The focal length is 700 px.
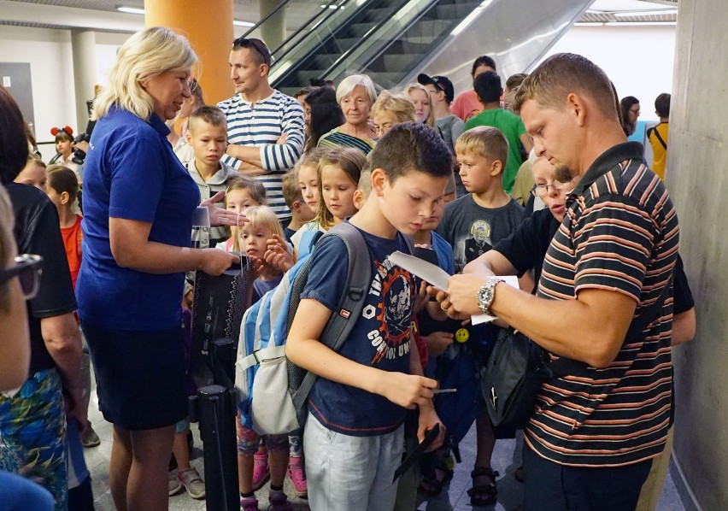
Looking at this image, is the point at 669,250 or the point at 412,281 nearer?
the point at 669,250

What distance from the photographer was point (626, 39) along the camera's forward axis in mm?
22969

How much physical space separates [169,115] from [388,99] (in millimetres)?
2149

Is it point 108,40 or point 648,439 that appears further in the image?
point 108,40

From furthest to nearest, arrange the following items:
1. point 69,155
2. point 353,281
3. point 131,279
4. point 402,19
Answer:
point 402,19, point 69,155, point 131,279, point 353,281

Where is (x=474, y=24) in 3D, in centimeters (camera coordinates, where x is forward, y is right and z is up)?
(1004, 159, 331)

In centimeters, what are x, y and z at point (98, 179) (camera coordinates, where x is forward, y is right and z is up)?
(218, -83, 24)

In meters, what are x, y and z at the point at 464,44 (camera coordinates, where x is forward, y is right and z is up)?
(10.00, 1.43, 3.01)

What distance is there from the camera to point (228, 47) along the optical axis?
8227 mm

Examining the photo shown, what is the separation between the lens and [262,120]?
4047mm

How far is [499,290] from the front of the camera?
5.26ft

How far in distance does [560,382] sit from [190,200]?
1.34 metres

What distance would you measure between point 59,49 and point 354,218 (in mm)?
17392

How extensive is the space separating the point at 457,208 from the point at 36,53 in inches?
624

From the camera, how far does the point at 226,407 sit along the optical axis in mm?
2201

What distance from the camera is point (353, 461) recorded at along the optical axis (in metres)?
1.96

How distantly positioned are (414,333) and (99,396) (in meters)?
1.10

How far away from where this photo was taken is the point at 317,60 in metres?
9.41

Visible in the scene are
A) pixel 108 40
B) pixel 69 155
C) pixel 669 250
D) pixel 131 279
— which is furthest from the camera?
pixel 108 40

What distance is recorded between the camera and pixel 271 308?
7.16 ft

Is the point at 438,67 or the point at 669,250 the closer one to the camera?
the point at 669,250

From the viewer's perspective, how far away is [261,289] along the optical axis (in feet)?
9.51

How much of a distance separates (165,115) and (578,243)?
57.9 inches
